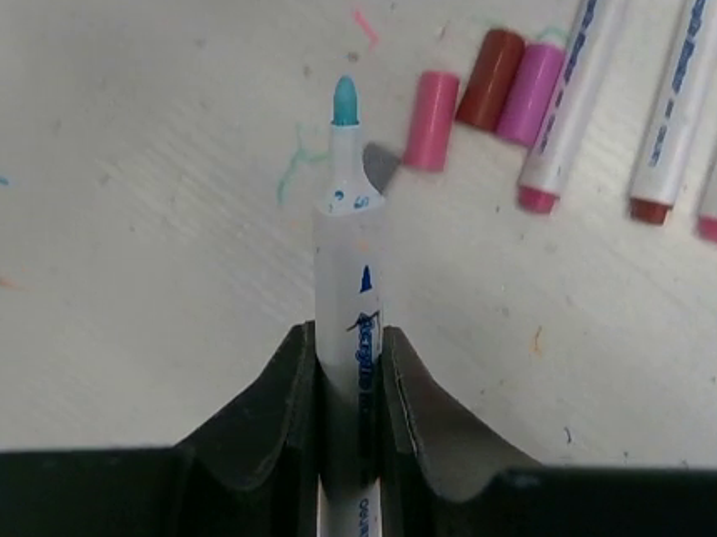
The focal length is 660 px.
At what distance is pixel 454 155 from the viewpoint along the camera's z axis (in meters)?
0.21

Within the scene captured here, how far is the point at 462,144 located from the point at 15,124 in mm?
149

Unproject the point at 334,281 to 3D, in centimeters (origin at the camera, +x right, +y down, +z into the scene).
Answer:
(-0.5, 0.2, 13.4)

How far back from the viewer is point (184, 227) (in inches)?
8.53

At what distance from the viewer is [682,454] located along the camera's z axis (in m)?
0.21

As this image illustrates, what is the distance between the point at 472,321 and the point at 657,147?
7.7 centimetres

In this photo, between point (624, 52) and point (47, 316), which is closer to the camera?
point (624, 52)

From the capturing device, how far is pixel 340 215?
13.3 cm

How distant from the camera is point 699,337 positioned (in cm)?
20.7

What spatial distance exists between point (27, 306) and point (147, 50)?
9.6cm

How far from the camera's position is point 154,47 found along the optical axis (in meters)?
0.21

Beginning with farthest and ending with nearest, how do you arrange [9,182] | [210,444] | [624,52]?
[9,182] > [624,52] > [210,444]

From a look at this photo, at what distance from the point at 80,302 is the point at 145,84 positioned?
0.253 ft

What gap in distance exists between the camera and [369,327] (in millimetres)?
136

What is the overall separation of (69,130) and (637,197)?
0.18 metres

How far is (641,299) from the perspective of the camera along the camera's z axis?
20.7 cm

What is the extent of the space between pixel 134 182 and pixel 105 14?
0.184 ft

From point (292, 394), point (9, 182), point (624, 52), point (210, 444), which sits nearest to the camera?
point (210, 444)

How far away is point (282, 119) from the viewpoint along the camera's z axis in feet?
0.69

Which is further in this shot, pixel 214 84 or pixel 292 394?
pixel 214 84

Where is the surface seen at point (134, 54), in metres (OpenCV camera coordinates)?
(-0.074, -0.070, 0.210)

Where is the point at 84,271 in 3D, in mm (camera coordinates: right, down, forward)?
(-93, 1, 221)

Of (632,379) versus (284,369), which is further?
(632,379)
